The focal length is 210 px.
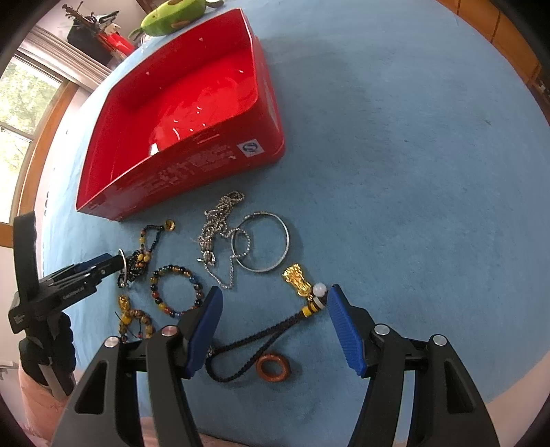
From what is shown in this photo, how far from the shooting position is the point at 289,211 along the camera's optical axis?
0.166 meters

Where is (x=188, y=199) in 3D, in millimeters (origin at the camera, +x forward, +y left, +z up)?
(195, 86, 35)

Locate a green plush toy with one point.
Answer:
[171, 13]

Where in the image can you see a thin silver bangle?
(264, 240)

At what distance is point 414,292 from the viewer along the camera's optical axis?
0.432ft

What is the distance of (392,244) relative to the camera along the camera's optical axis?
142 millimetres

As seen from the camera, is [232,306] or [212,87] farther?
[212,87]

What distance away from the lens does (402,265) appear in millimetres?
137

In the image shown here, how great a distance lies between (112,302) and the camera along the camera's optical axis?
21.7 centimetres

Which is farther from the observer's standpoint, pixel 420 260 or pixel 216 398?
pixel 216 398

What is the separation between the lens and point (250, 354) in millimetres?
160

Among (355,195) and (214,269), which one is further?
(214,269)

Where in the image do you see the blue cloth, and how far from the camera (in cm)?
[412,154], 14.3 cm

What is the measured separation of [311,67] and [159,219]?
23.8cm

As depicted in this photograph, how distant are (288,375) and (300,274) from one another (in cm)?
8.6

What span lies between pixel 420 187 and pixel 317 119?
107 millimetres

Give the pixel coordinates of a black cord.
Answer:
(261, 337)

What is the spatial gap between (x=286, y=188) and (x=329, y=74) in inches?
5.51

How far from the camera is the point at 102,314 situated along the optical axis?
224 mm

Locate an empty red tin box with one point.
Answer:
(179, 137)

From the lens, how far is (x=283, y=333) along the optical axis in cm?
15.5

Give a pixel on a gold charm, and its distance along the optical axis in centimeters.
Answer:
(297, 276), 15.5 centimeters

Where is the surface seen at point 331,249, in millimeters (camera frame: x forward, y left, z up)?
(154, -41, -12)
